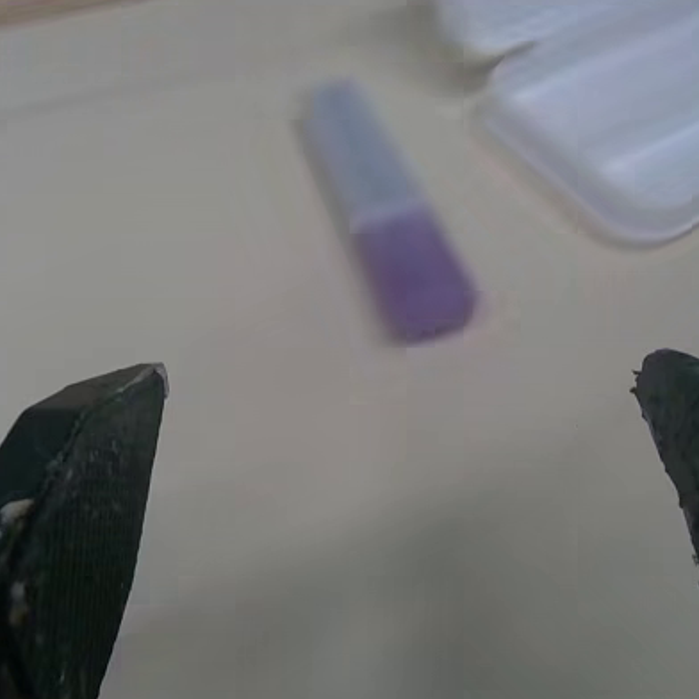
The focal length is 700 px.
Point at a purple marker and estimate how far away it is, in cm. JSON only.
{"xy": [418, 282], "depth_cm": 20.4}
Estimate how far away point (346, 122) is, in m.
0.25
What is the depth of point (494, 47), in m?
0.28
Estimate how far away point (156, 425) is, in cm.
9.8
